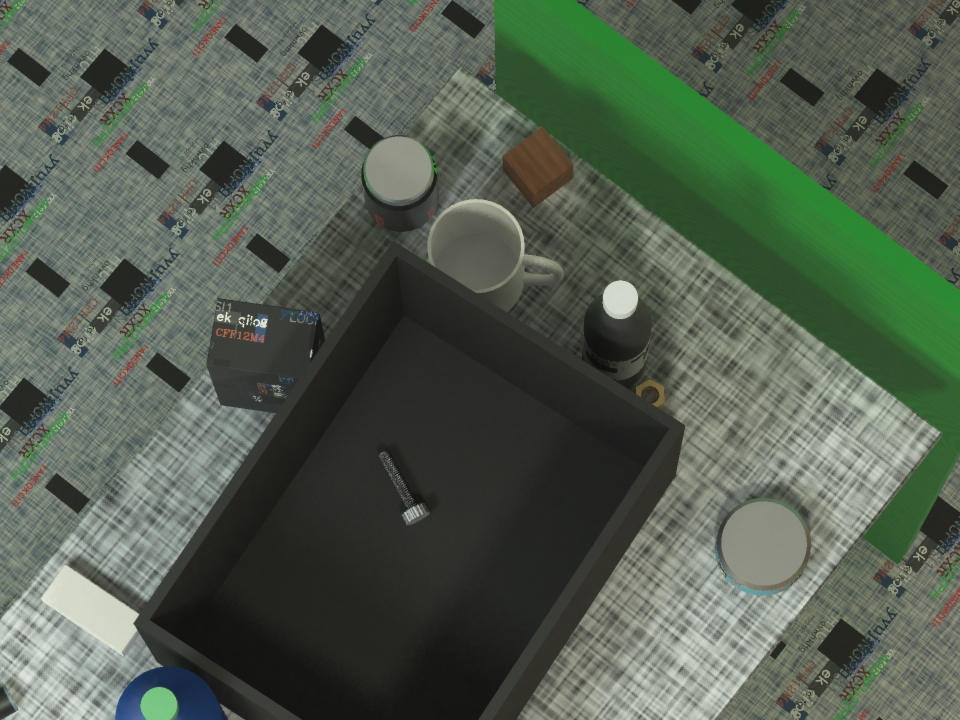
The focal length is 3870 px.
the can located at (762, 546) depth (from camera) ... 348 centimeters.
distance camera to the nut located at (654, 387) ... 354 centimeters.
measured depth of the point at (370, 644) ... 349 centimeters.
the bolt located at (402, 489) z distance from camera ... 351 centimeters.
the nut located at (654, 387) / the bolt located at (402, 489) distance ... 25 centimeters.
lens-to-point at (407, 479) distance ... 353 centimeters.
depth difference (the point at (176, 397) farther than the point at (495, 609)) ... 101 centimeters.
